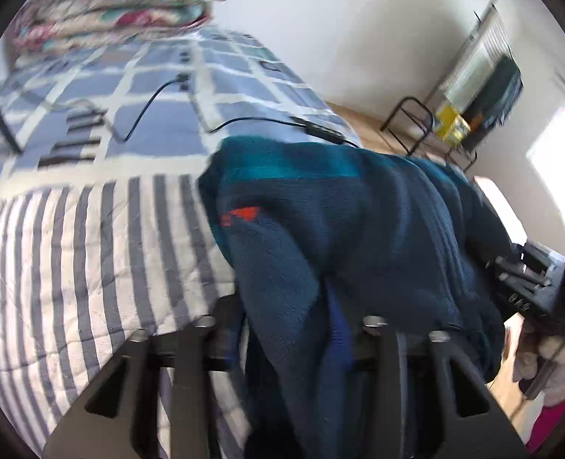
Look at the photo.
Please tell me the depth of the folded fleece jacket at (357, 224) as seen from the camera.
4.5 inches
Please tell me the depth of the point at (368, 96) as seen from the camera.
57.6 inches
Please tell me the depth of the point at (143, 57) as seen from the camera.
12.8 inches
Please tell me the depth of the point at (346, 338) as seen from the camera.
2.9 inches
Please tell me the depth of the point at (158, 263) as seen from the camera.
5.1 inches
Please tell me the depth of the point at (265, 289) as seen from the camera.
3.7 inches
